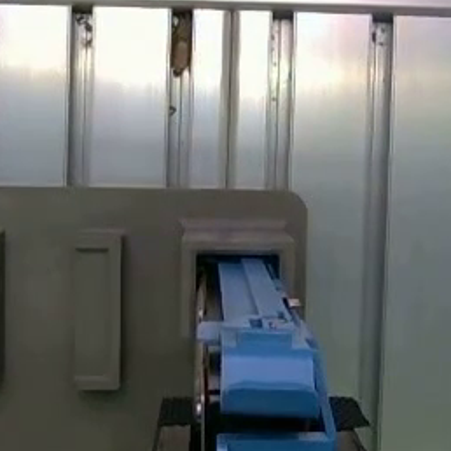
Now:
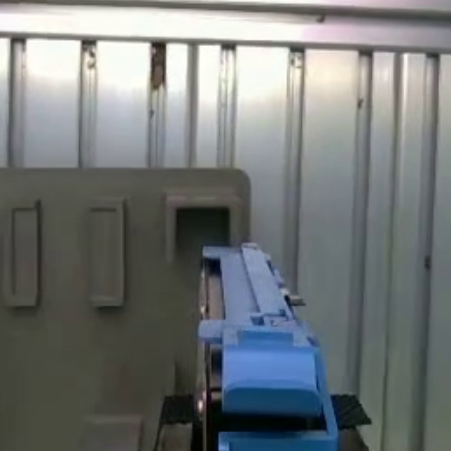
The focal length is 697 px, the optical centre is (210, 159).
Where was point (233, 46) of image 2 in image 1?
[289, 13]
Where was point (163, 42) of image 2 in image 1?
[189, 8]
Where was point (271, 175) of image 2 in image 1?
[345, 202]
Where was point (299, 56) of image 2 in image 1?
[384, 28]
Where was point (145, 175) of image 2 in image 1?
[155, 199]
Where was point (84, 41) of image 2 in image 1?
[77, 7]
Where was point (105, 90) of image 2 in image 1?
[106, 77]
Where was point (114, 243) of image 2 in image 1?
[116, 300]
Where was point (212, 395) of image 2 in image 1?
on the gripper
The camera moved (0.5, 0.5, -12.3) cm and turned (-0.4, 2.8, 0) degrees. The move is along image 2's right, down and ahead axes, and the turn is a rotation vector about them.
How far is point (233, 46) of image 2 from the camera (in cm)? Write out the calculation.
Match in image 1: (289, 13)
Lens distortion: small
With the camera's turn undone = (289, 13) rotated by (0.4, -2.8, 0) degrees = (255, 9)
Shift in y = 9 - 46 = -37 px
Pixels from centre = 9 - 159 = -150 px
Depth = (focal length * move down - pixels from centre * move ahead) / shift = (697 * 0.5 - (-150) * (-12.3)) / (-37) = (348.5 - 1845) / (-37) = -1496.5 / (-37) = 40.4 cm
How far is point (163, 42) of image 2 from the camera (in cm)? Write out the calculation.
Match in image 1: (189, 8)
Lens distortion: small
With the camera's turn undone = (189, 8) rotated by (0.4, -2.8, 0) degrees = (155, 2)
Shift in y = 2 - 42 = -40 px
Pixels from centre = 2 - 159 = -157 px
Depth = (focal length * move down - pixels from centre * move ahead) / shift = (697 * 0.5 - (-157) * (-12.3)) / (-40) = (348.5 - 1931.1) / (-40) = -1582.6 / (-40) = 39.6 cm
